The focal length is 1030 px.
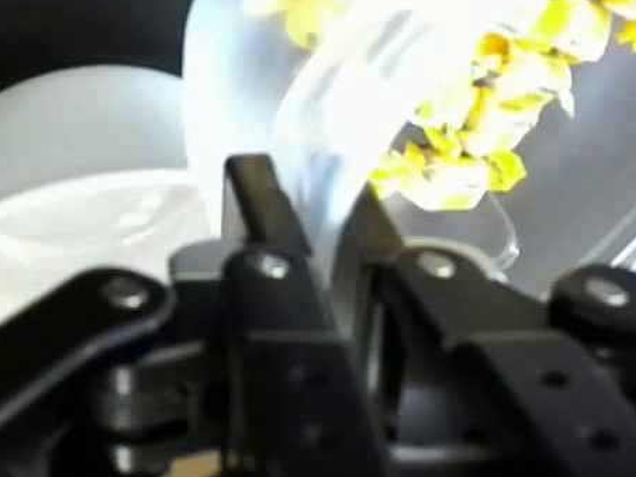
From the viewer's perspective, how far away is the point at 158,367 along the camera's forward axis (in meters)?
0.120

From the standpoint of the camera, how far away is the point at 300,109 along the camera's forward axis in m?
0.156

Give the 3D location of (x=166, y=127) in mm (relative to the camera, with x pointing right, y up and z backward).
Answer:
(-48, 35, -326)

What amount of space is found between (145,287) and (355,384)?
0.032m

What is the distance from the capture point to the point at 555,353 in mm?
110

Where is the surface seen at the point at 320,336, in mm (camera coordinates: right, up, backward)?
(0, -10, -110)

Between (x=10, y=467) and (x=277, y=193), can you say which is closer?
(x=10, y=467)

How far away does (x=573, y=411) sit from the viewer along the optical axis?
10.1 cm

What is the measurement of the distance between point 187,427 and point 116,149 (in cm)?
19.1

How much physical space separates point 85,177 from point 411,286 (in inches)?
7.17

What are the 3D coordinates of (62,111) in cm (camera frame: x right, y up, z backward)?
(-8.2, 4.1, -32.5)

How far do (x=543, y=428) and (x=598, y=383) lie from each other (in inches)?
0.42

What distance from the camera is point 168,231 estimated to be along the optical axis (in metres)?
0.426

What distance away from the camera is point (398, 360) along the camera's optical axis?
0.133 meters

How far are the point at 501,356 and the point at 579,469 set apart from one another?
1.7 centimetres

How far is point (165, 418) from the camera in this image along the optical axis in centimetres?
12.5

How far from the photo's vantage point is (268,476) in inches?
3.45

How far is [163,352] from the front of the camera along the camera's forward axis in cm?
12.1

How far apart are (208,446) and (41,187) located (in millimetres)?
178
